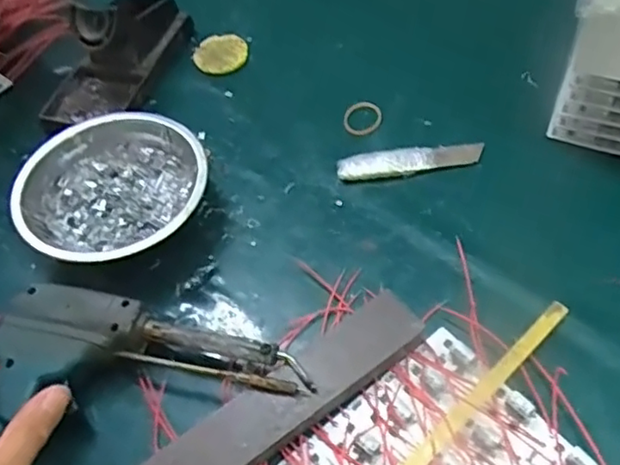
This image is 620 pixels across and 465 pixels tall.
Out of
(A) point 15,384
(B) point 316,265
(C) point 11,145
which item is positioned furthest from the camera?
(C) point 11,145

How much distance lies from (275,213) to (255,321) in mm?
82

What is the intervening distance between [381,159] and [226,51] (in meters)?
0.183

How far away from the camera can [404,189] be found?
1.448 feet

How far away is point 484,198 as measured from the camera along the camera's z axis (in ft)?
1.413

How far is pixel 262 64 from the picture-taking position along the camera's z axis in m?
0.526

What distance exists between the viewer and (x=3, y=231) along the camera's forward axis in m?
0.448

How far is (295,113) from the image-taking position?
48.9cm

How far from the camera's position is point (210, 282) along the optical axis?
0.412 meters

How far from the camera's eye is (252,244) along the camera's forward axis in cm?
42.7

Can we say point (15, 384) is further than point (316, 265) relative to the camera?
No

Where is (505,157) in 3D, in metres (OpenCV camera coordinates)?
(0.140, -0.054, 0.448)

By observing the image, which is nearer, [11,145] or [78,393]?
[78,393]

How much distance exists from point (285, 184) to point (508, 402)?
210 mm

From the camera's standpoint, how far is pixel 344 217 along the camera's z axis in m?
0.433

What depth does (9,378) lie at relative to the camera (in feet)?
1.168

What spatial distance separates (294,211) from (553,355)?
190 mm

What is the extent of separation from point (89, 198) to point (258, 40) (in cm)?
20.7

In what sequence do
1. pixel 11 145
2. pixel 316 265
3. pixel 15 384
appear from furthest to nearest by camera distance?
1. pixel 11 145
2. pixel 316 265
3. pixel 15 384

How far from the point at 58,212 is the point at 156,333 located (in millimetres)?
130

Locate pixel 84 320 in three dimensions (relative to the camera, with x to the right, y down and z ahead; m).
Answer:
(-0.134, 0.053, 0.373)

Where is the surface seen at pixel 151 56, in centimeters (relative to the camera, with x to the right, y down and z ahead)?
(-13.0, -14.4, 51.2)
